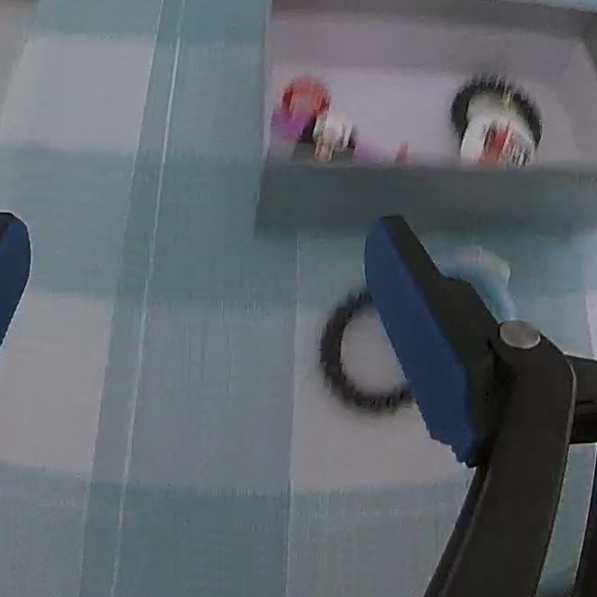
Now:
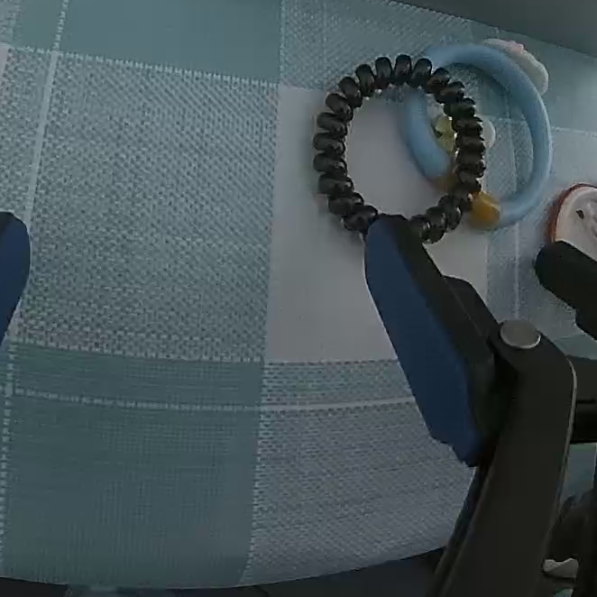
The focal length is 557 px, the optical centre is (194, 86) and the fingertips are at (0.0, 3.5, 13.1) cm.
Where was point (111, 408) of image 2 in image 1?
[187, 525]
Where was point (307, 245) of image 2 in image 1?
[319, 414]
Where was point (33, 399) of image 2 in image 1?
[136, 520]
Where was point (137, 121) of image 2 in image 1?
[201, 341]
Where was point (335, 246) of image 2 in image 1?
[337, 413]
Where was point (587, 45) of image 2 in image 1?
[554, 229]
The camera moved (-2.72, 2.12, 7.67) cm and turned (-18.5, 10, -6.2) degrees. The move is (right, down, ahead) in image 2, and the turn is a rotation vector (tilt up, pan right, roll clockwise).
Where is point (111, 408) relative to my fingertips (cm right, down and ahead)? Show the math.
In image 1: (187, 525)
Lens distortion: too large to triangulate
Estimated depth ≈ 11.3 cm
Right of the camera ≈ -1.9 cm
Down from the camera ≈ 7.5 cm
From the fingertips = (right, down, depth) - fingertips = (-1.9, 7.5, 11.3) - (0.0, 3.5, 13.1) = (-1.9, 4.0, -1.8) cm
Is that point where the fingertips would close? no
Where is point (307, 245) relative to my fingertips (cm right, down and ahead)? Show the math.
In image 1: (319, 414)
Lens distortion: too large to triangulate
Estimated depth ≈ 13.7 cm
Right of the camera ≈ 2.9 cm
Down from the camera ≈ 4.1 cm
From the fingertips = (right, down, depth) - fingertips = (2.9, 4.1, 13.7) - (0.0, 3.5, 13.1) = (2.9, 0.6, 0.6) cm
Is that point where the fingertips would close? maybe
